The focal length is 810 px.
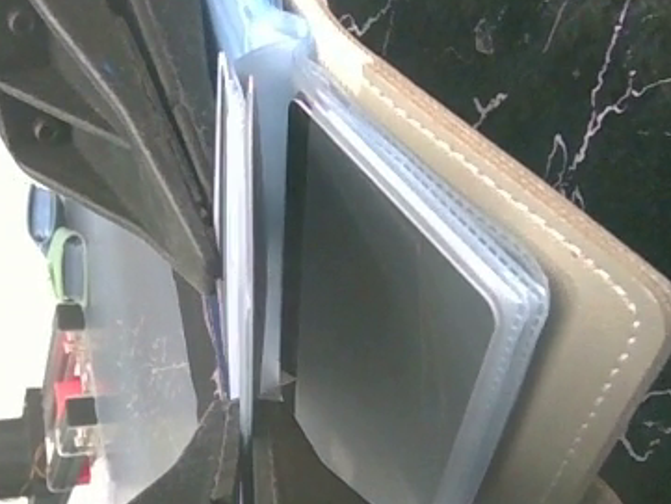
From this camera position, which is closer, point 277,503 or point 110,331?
point 277,503

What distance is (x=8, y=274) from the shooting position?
2350mm

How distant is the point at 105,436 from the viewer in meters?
0.756

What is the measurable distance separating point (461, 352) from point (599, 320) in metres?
0.020

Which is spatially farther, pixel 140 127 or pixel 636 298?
pixel 140 127

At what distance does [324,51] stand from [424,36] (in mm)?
99

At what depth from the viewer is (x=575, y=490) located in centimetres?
10.9

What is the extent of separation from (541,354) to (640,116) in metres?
0.072

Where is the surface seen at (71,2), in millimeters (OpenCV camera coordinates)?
(-55, -51, 166)

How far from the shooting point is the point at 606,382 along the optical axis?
0.098m

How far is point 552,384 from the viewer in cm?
10.4

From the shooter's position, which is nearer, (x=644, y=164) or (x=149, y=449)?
(x=644, y=164)

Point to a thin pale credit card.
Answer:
(229, 211)

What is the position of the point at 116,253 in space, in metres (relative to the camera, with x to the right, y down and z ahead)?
(-0.183, 0.002, 0.659)

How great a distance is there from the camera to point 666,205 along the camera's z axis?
153 mm

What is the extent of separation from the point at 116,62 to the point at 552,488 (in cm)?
12.0

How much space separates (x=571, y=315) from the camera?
10.0 cm

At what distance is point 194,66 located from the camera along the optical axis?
17.5 centimetres
